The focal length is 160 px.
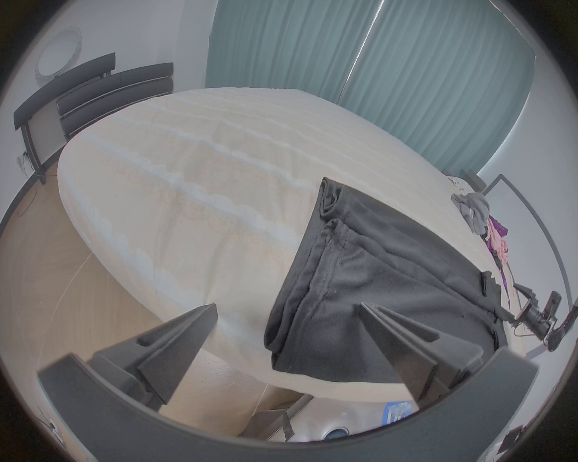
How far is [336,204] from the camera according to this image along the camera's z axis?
15.0cm

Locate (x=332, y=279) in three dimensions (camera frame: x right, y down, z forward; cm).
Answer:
(3.3, 3.6, 11.2)

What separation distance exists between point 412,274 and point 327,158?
0.678 feet

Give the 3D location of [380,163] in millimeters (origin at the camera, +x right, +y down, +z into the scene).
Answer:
(219, -161, 320)

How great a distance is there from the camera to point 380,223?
15.5cm

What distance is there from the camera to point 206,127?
0.20m

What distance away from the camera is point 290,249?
12.4 centimetres

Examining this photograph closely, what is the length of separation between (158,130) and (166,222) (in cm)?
18.7

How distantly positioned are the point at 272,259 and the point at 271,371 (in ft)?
0.26

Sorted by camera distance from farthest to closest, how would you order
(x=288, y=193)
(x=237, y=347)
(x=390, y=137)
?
(x=390, y=137)
(x=288, y=193)
(x=237, y=347)

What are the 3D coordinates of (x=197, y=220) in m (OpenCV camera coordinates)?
(-0.071, -0.008, 0.111)

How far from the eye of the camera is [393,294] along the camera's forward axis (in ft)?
0.37

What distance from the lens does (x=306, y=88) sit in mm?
1198

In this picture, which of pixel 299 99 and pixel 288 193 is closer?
pixel 288 193

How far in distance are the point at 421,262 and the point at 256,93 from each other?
0.71 meters

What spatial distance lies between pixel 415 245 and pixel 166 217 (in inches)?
9.82

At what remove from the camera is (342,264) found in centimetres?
12.1

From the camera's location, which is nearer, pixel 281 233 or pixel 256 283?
pixel 256 283

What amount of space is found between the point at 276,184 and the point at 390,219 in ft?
0.47

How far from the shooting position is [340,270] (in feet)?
0.39

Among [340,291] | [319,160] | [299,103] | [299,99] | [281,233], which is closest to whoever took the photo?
[340,291]

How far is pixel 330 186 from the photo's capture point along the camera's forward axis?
0.17 metres

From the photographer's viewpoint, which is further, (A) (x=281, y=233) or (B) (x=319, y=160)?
(B) (x=319, y=160)
